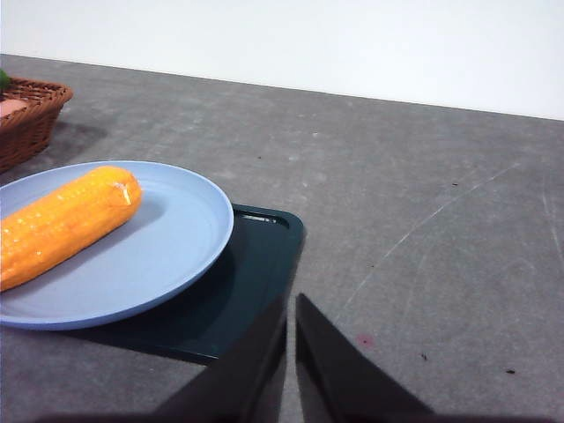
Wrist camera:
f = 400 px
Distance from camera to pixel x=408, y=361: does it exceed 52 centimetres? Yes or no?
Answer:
no
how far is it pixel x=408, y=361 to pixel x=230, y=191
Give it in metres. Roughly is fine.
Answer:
0.24 metres
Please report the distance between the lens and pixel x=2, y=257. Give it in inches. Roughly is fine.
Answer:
10 inches
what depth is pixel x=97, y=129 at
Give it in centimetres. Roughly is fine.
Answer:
51 centimetres
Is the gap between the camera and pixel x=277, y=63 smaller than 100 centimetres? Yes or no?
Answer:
yes
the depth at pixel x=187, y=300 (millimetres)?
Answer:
273 millimetres
